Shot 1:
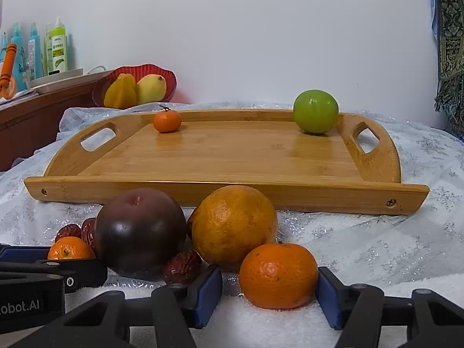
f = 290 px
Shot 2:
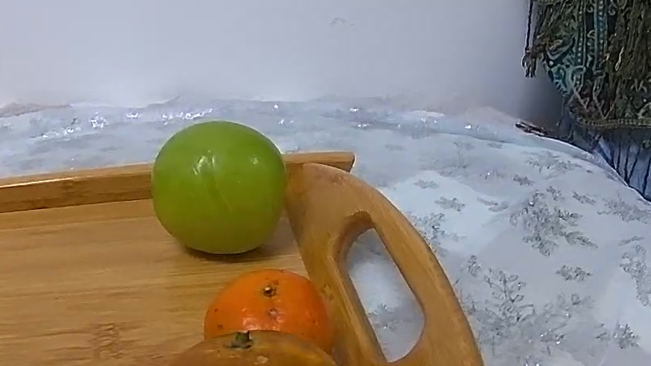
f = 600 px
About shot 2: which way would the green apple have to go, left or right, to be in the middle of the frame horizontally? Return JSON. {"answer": "right"}
